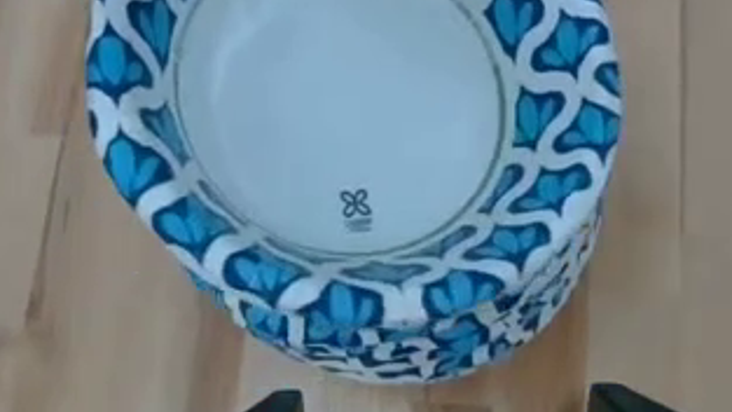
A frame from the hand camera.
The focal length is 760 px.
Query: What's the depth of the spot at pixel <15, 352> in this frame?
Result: About 41.5 cm.
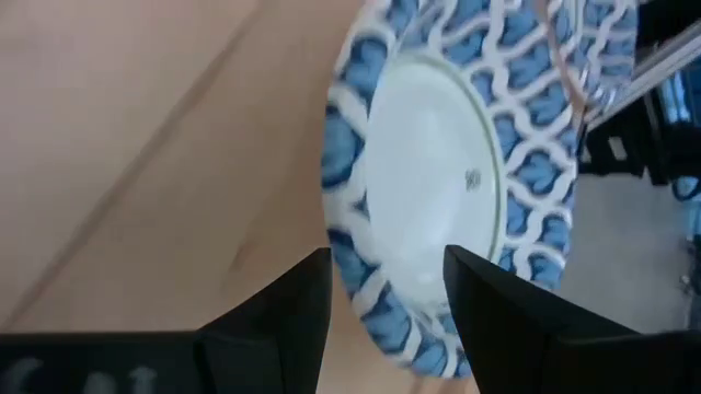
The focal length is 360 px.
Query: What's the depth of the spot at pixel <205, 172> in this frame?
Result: About 11.3 cm.
